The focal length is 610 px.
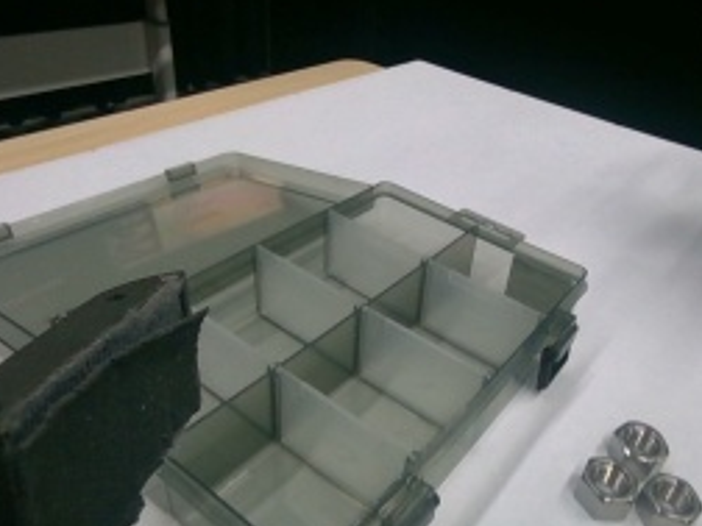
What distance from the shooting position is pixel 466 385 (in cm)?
22.9

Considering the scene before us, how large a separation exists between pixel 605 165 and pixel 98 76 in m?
1.724

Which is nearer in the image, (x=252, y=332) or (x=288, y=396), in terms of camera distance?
(x=288, y=396)

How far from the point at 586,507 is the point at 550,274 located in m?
0.115

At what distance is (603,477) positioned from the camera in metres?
0.224

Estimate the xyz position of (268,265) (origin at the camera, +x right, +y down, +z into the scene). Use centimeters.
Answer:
(-3.6, 0.1, 28.2)

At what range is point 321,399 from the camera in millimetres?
210

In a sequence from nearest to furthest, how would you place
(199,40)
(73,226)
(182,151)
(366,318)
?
(366,318)
(73,226)
(182,151)
(199,40)

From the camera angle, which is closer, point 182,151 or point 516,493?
point 516,493

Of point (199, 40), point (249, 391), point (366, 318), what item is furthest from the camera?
point (199, 40)

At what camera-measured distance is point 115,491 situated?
7.0 centimetres

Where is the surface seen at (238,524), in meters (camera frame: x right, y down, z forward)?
(-0.030, 0.072, 0.173)

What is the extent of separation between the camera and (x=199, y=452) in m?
0.206

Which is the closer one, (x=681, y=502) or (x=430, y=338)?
(x=681, y=502)

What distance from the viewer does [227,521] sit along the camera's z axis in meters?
0.176

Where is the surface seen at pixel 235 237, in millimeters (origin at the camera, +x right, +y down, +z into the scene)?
(-64, -15, 358)

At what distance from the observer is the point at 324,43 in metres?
1.533

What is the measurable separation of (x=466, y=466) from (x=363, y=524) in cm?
7.7

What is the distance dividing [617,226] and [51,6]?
1843mm

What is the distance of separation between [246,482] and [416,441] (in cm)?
6.7

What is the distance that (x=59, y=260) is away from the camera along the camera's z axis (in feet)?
1.092

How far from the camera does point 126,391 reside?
70mm

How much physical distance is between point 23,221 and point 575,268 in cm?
29.6
